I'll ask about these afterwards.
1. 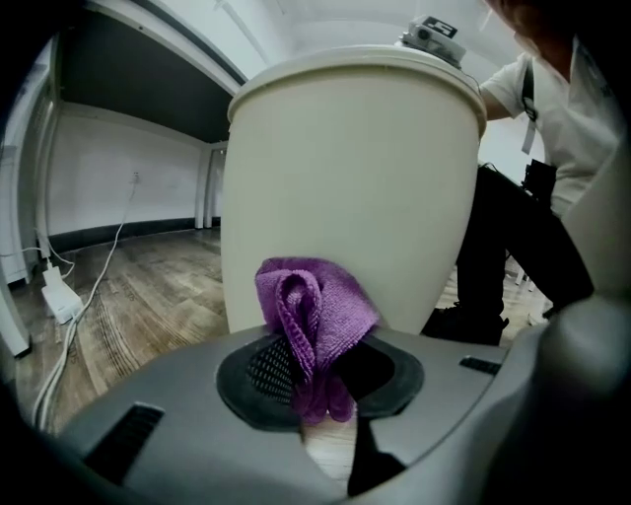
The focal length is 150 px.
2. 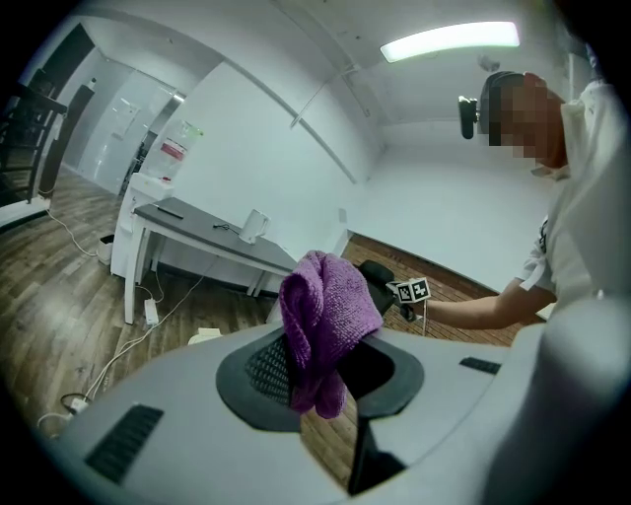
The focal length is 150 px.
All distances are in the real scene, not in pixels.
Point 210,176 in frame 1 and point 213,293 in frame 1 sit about 118 cm from each other.
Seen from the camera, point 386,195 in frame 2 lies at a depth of 199 cm.
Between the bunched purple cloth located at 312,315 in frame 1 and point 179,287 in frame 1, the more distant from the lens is point 179,287 in frame 1.
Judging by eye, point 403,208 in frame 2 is 176 cm from the camera.
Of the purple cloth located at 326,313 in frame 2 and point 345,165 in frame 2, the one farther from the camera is point 345,165 in frame 2.
